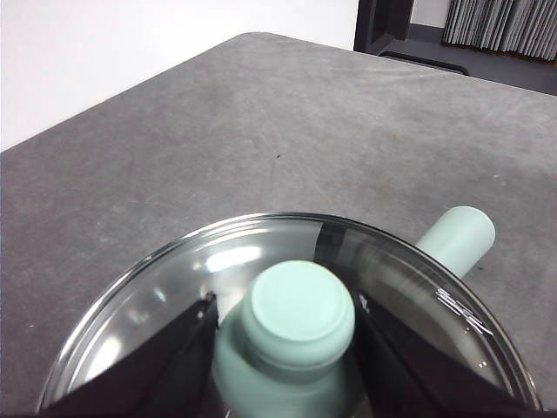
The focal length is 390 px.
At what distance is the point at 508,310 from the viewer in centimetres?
32.6

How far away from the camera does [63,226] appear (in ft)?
1.266

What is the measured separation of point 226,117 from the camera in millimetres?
557

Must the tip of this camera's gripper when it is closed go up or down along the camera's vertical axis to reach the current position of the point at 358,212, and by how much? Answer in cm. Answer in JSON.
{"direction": "up", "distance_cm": 2.7}

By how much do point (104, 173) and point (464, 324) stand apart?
0.414 m

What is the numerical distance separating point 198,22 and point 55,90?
29.1cm

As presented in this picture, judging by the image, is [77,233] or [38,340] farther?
[77,233]

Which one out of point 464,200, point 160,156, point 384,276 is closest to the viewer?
point 384,276

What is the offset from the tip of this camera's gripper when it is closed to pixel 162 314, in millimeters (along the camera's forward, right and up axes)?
(37, -50, -13)

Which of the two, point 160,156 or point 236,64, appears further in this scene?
point 236,64

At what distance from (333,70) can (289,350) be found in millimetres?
648

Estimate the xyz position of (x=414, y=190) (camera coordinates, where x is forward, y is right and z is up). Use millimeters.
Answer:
(441, 144, 21)

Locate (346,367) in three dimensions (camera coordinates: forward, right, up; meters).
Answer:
(0.110, 0.017, -0.044)

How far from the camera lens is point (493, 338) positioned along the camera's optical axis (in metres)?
0.149

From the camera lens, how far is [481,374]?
0.471 ft

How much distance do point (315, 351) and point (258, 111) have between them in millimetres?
509

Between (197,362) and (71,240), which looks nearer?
(197,362)

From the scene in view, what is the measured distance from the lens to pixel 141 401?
72mm

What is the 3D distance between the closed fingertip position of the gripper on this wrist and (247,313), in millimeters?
22

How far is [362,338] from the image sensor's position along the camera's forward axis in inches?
4.16

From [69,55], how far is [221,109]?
7.99 inches

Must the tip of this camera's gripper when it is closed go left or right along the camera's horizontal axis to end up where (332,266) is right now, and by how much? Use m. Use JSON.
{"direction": "right", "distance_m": 0.021}

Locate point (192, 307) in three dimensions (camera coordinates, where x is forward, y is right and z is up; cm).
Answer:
(10.7, -2.5, -2.7)

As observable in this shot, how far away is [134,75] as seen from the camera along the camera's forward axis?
0.615 m

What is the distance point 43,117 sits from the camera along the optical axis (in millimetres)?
512

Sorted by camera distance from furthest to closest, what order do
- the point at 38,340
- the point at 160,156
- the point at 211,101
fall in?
the point at 211,101
the point at 160,156
the point at 38,340

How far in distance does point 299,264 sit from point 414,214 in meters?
0.323
